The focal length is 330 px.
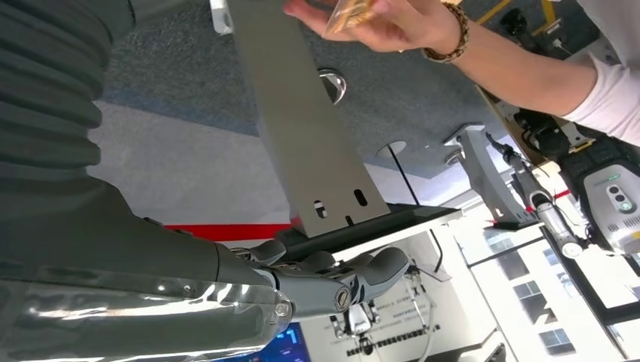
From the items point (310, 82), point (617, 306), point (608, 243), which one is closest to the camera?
point (310, 82)

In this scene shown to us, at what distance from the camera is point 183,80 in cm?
142.3

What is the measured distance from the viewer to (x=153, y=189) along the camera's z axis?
2082 mm

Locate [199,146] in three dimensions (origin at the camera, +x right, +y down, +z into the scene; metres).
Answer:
(-0.688, -0.219, 1.861)

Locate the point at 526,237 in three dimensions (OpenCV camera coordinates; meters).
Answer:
(2.938, 0.756, 4.578)

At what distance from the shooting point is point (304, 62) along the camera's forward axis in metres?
0.963

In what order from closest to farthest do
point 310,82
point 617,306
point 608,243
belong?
point 310,82, point 608,243, point 617,306

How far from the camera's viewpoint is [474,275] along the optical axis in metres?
4.911

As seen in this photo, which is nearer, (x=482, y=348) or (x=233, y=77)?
(x=233, y=77)

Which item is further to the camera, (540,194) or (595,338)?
(595,338)

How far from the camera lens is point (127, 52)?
4.040 ft

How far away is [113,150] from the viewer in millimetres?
1654

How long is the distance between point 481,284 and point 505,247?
65.6cm

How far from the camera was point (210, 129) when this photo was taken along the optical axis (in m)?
1.762

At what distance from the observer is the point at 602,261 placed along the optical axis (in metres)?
4.070

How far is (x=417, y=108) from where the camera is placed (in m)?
2.294

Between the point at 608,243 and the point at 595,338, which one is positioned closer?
the point at 608,243

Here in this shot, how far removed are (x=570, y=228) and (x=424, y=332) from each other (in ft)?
10.949

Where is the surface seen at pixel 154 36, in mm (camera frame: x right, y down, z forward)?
(-621, -558, 1211)

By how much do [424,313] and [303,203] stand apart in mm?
4265

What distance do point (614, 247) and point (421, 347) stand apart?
11.593 ft

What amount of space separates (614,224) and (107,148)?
237.9 cm

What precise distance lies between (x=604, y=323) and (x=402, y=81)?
429.0cm
